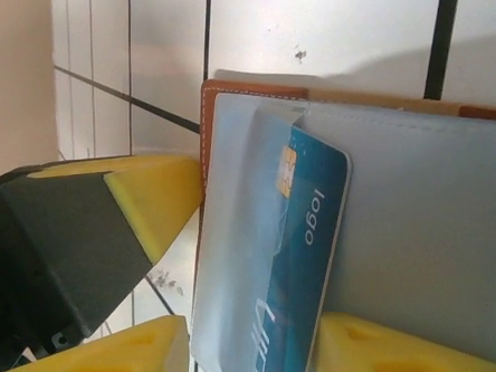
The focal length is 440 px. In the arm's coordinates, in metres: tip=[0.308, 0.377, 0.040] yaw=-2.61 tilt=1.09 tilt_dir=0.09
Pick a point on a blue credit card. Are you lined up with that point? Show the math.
Blue credit card: pixel (293, 269)
Where the gripper would land, going straight down: (304, 322)
Error right in the picture ≈ -0.006 m
Error up in the picture ≈ 0.010 m
Picture right, in the arm's axes = (cos(yaw), sin(yaw)) = (cos(-2.61), sin(-2.61)) = (-0.862, -0.507)
Picture up, in the arm's axes = (-sin(yaw), cos(yaw)) = (0.507, -0.862)
Move = error right × picture right + error up × picture up = -0.006 × (-0.862, -0.507) + 0.010 × (0.507, -0.862) = (0.010, -0.006) m
Target = tip + move = (0.308, 0.377) + (0.010, -0.006) = (0.318, 0.371) m
Length of the move = √(0.010² + (-0.006)²) = 0.012 m
Lined up (within 0.02 m)? 0.012 < 0.02, so yes
